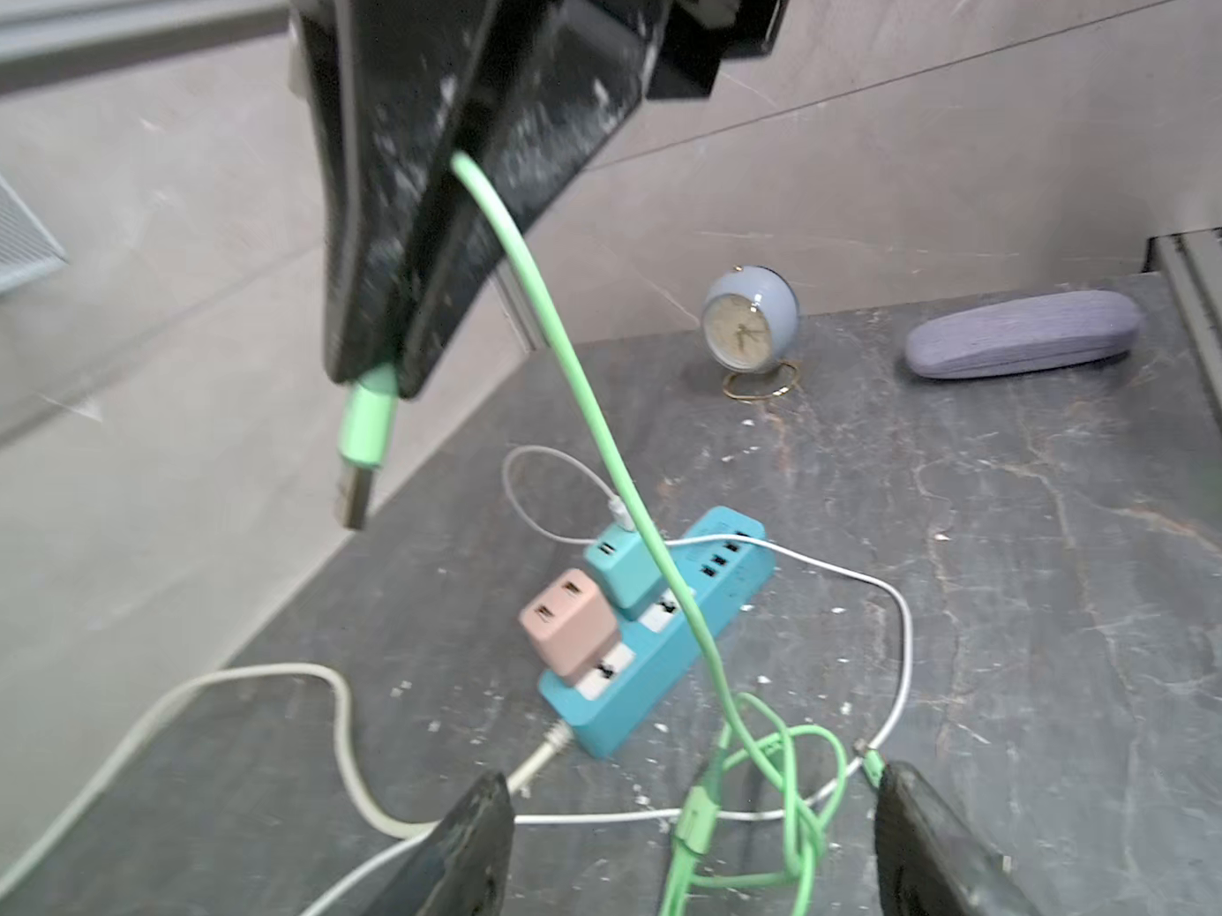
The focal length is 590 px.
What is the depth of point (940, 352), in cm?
46.7
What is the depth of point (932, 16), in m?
0.506
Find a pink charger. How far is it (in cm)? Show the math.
Pixel: (567, 624)
Edges: (541, 592), (604, 661)
Span in the image = √((604 − 541)² + (661 − 592)²) = 93 px
Physical span ≈ 5.2 cm
Distance = focal length × physical span / span in the image = 590 × 5.2 / 93 = 33.0 cm
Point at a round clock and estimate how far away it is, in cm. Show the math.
Pixel: (746, 326)
Edges: (699, 320), (799, 320)
Span in the image = 799 − 699 = 100 px
Physical span ≈ 9.1 cm
Distance = focal length × physical span / span in the image = 590 × 9.1 / 100 = 53.7 cm
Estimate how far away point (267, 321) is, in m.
0.585
